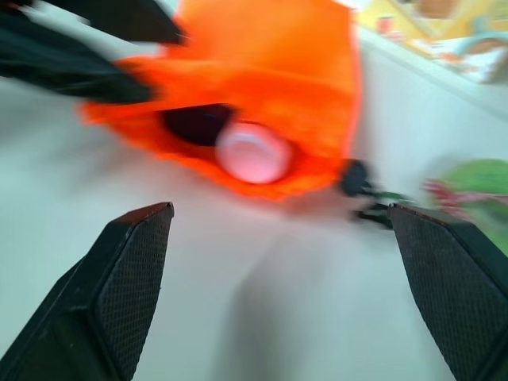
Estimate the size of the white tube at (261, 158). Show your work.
Real size: about 3.6 cm
Opposite edges: (219, 137), (286, 171)
Apparent size = sqrt((286 - 219)^2 + (171 - 137)^2) = 75 px
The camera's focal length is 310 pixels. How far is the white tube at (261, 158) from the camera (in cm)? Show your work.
Depth = focal length * real size / apparent size = 310 * 3.6 / 75 = 14.9 cm
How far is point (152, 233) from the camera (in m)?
0.081
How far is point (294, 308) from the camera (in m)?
0.134
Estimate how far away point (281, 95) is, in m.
0.134
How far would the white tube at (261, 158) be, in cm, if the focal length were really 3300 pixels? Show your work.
Depth = focal length * real size / apparent size = 3300 * 3.6 / 75 = 158.4 cm
